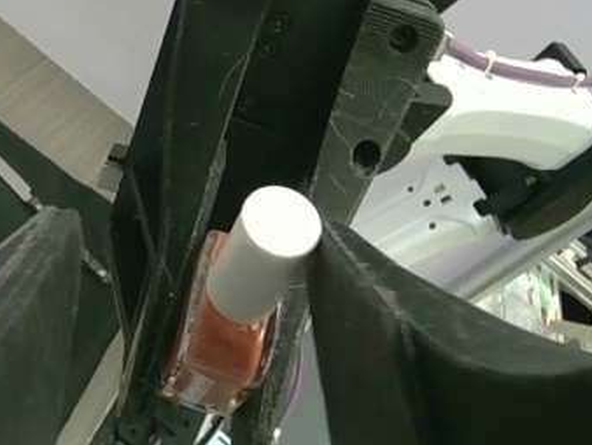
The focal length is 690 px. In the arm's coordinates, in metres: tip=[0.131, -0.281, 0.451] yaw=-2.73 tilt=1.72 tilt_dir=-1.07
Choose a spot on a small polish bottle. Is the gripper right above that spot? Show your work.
Small polish bottle: pixel (249, 267)
Where the gripper would land: (141, 281)
Offset right in the picture: about 0.005 m
Offset up in the picture: about -0.019 m, ignoring height (the point only appears above the landing spot because of the viewpoint)
Picture right, in the arm's axes = (cos(yaw), sin(yaw)) = (cos(-2.73), sin(-2.73)) = (-0.916, -0.400)
Picture up, in the arm's axes = (-sin(yaw), cos(yaw)) = (0.400, -0.916)
Move = offset right * picture right + offset up * picture up = 0.005 * (-0.916, -0.400) + (-0.019) * (0.400, -0.916) = (-0.012, 0.015) m
Target = tip + move = (0.131, -0.281) + (-0.012, 0.015) = (0.119, -0.266) m
Distance to move = sqrt((-0.012)^2 + 0.015^2) = 0.019 m
Lined up (within 0.02 m)? 0.019 < 0.02, so yes
